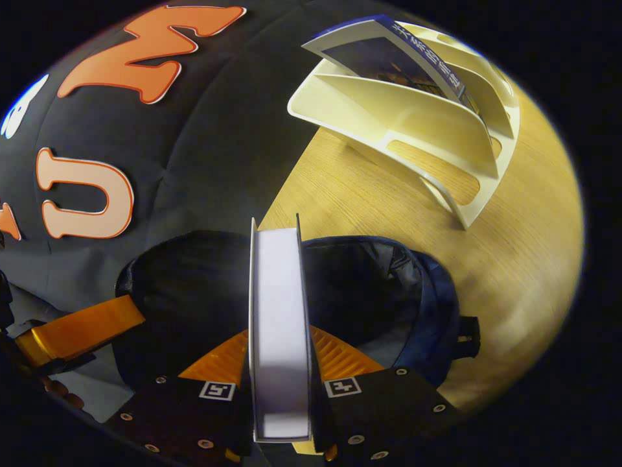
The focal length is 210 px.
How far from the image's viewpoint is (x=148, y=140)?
0.30 m

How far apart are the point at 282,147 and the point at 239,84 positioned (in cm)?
22.1

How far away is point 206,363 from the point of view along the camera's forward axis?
79 mm

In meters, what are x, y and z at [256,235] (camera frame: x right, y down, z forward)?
(-0.038, 0.002, 0.143)

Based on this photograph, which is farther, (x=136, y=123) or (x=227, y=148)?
(x=227, y=148)

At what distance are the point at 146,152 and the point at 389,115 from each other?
49.9cm

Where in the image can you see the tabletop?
(510, 259)

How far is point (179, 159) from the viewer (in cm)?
37.6

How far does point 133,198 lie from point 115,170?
106mm

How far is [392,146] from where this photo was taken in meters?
0.32

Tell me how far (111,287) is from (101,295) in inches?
2.66

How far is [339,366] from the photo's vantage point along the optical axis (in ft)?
0.28

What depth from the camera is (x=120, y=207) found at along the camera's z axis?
36.2 centimetres

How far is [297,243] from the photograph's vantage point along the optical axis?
13.9 cm

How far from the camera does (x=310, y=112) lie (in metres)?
0.26

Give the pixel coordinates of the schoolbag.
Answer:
(367, 292)

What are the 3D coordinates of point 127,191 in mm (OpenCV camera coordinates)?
(-434, -124, 349)

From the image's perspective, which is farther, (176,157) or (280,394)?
(176,157)

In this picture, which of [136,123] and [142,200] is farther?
[142,200]
